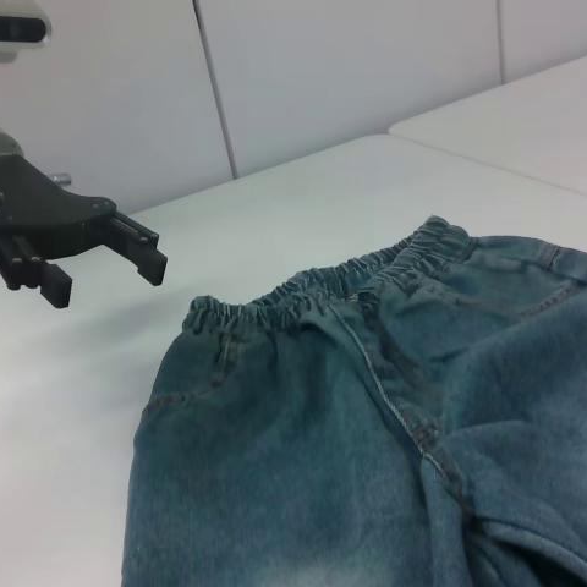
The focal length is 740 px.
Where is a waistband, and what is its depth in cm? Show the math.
Pixel: (437, 243)
Edges: (194, 329), (467, 235)
Apparent size = √((467 − 194)² + (329 − 235)²) = 289 px
Real size ≈ 21.6 cm
Distance = focal length × real size ÷ apparent size = 740 × 21.6 ÷ 289 = 55.3 cm
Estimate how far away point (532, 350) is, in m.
0.435
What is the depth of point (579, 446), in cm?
37.7
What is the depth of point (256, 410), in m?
0.483
